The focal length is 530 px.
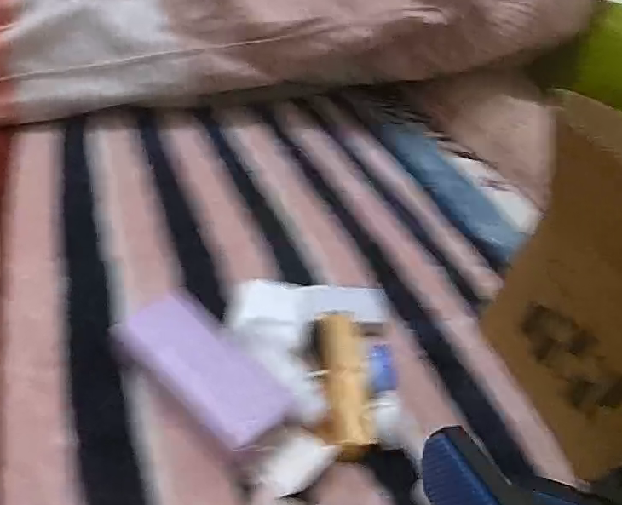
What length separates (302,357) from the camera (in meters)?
0.283

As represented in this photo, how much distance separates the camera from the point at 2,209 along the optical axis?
0.308m

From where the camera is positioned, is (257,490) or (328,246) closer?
(257,490)

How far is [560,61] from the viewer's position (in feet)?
2.404

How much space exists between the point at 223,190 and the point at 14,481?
282 millimetres

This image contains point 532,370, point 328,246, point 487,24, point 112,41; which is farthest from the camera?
point 487,24

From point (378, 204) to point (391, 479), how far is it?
27.3cm

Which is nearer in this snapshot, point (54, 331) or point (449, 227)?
point (54, 331)

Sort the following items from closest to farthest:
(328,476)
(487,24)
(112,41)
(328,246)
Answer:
(328,476) → (328,246) → (112,41) → (487,24)

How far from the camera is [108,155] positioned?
0.405 metres

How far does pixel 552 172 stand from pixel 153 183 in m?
0.285

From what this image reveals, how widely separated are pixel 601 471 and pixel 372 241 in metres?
0.242

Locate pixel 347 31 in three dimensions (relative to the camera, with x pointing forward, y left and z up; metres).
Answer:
(0.527, -0.047, 0.236)

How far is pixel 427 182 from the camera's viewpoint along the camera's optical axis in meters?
0.542

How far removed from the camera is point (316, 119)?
0.598m

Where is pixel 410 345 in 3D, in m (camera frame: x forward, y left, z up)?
(0.325, -0.064, -0.058)

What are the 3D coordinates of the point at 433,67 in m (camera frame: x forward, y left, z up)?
(0.659, -0.171, 0.244)

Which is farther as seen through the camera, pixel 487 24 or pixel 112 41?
pixel 487 24

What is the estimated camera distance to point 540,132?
605 millimetres

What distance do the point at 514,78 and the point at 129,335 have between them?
0.716m

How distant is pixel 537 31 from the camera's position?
2.095ft

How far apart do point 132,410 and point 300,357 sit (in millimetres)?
96

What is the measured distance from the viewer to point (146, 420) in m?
0.222
